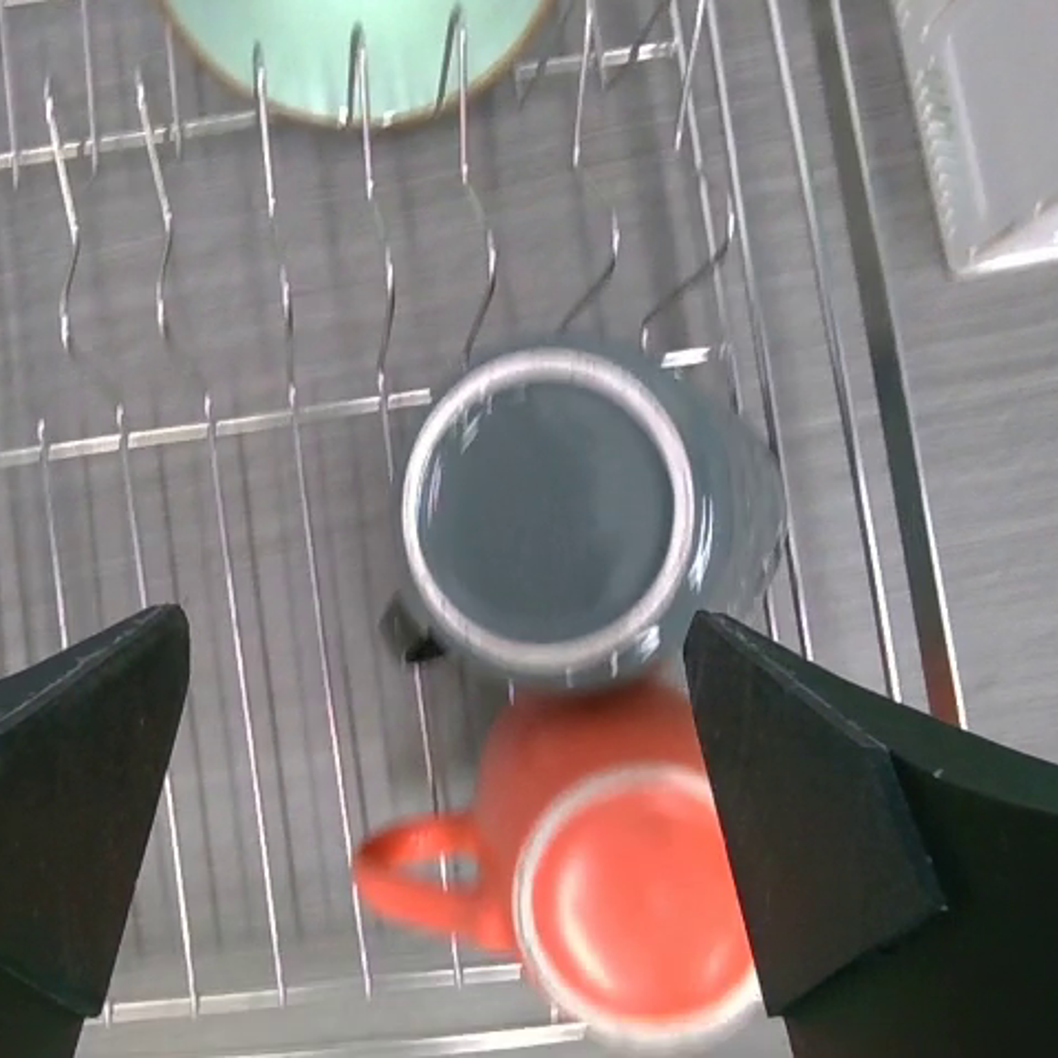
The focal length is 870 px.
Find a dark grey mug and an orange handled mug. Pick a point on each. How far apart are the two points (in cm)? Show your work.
Dark grey mug: pixel (589, 505), depth ≈ 19.1 cm
Orange handled mug: pixel (589, 832), depth ≈ 17.7 cm
Offset across the image ≈ 6.7 cm
Depth offset = 19.1 - 17.7 = 1.4 cm
Distance = sqrt(offset across the image^2 + depth offset^2) = sqrt(6.7^2 + 1.4^2) = 6.8 cm
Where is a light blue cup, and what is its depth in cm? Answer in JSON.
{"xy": [305, 34], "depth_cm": 27.5}
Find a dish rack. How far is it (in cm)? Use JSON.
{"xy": [159, 318], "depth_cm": 32.4}
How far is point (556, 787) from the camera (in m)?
0.184
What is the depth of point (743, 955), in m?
0.173
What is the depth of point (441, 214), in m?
0.321
